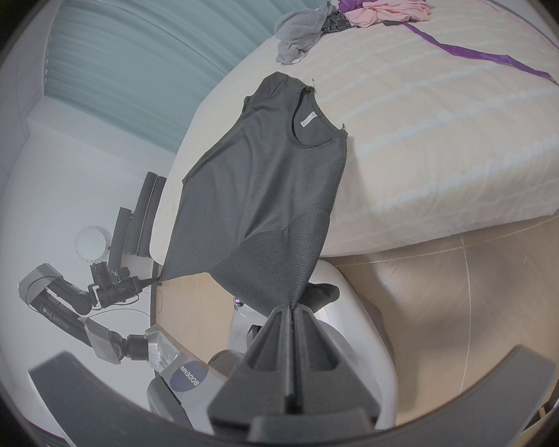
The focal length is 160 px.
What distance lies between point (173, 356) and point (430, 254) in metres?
0.759

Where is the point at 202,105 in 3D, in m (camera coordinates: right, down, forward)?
(-0.709, -1.064, 1.210)

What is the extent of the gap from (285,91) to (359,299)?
1.630 ft

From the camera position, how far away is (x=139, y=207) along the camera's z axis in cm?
184.1

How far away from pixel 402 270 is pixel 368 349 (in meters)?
0.294

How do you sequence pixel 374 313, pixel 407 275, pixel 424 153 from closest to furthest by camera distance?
pixel 424 153 → pixel 374 313 → pixel 407 275

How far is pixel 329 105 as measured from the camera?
0.235 metres

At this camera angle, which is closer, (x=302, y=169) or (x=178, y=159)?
(x=302, y=169)

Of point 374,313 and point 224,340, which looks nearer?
point 374,313

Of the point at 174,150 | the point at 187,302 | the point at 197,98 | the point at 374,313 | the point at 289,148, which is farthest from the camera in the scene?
the point at 174,150

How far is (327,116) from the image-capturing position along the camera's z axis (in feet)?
0.758

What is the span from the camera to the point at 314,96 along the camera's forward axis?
0.853ft

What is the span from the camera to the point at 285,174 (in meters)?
0.240

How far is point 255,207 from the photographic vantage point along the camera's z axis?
25.9 centimetres

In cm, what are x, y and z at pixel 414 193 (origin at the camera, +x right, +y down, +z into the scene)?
(15.0, -3.4, 14.8)

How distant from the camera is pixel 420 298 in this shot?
367mm

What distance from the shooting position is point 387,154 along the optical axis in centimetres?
15.9

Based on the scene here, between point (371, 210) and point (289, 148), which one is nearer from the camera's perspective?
point (371, 210)

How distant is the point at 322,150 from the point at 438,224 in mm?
209

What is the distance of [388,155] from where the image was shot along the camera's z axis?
15.7 centimetres

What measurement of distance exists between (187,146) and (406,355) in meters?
1.425

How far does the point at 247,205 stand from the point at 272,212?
0.064 metres

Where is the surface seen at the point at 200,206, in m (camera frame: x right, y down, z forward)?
(-0.220, -0.048, 0.431)
